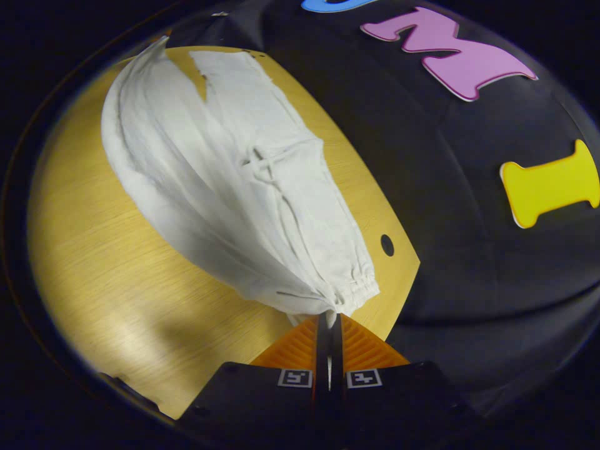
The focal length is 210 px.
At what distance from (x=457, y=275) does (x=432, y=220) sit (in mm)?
182

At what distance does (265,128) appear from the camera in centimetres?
28.8

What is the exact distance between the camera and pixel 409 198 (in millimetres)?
412

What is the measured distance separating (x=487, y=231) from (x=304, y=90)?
0.623 metres

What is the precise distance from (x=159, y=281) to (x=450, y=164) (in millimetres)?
492

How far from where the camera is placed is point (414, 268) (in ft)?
1.473

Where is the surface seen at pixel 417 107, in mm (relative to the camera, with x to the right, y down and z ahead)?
(225, -277, 287)

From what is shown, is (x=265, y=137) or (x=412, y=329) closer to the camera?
(x=265, y=137)

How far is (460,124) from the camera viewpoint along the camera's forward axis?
236 millimetres

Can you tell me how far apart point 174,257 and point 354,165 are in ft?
1.366

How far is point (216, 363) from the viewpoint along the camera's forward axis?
0.141 meters

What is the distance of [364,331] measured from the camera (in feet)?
0.328

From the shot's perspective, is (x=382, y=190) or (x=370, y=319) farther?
(x=382, y=190)

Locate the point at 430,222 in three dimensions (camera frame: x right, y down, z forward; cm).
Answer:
(29.8, -0.9, 39.1)

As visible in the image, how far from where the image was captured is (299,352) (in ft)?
0.263

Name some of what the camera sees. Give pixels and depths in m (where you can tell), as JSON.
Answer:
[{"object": "trousers", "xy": [225, 187]}, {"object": "elastic gathered waist", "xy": [355, 287], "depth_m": 0.291}, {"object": "black cloth wall", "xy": [488, 269], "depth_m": 0.293}, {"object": "drawstring", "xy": [262, 164]}, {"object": "table", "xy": [112, 282]}]

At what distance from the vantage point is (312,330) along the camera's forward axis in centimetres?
10.7
